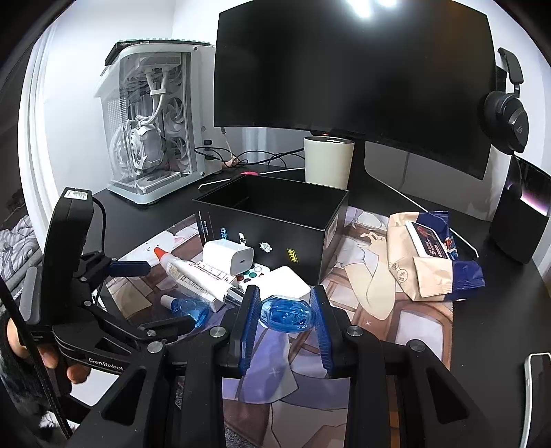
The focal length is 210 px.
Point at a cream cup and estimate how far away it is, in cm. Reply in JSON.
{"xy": [327, 165], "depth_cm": 31.0}
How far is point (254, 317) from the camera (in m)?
0.093
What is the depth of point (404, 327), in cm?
17.6
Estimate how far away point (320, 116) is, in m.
0.344
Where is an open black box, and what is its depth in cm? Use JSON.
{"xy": [272, 221], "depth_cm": 20.9}
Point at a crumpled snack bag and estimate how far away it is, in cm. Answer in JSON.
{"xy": [427, 255], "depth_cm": 20.7}
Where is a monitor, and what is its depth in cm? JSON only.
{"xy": [351, 65], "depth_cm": 26.1}
